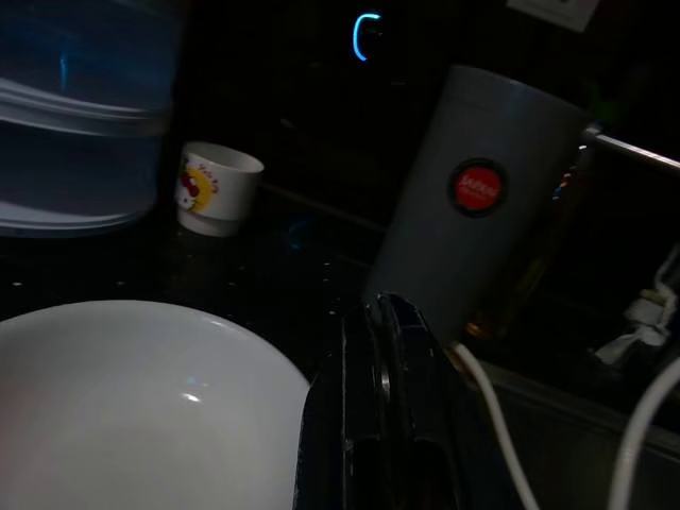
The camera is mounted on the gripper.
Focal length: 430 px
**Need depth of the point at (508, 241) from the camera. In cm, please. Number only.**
36.9

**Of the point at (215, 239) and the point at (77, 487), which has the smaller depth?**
point at (77, 487)

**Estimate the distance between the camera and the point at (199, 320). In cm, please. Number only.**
24.1

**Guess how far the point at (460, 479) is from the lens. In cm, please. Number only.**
6.1

